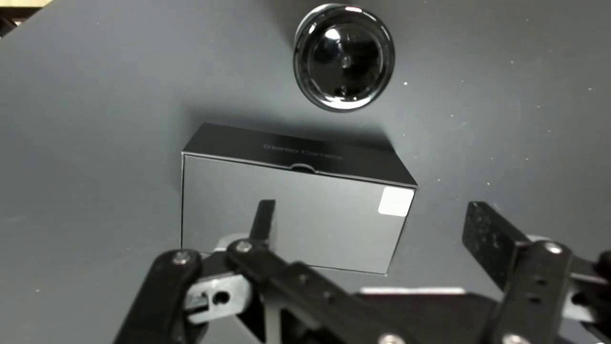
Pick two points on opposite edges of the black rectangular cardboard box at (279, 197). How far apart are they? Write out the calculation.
Physical size ≈ 19.4 cm
Endpoints: (182, 184), (406, 216)
Size in the image = sqrt((406 - 182)^2 + (216 - 184)^2) = 226 px
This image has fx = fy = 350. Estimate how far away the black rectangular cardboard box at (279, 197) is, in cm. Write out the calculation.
Distance from the camera = focal length * physical size / size in the image = 350 * 19.4 / 226 = 30.0 cm
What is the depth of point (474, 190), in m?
0.388
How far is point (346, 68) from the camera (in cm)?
21.7
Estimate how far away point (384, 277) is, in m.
0.442
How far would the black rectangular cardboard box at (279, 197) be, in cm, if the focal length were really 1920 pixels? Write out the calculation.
Distance from the camera = focal length * physical size / size in the image = 1920 * 19.4 / 226 = 164.8 cm
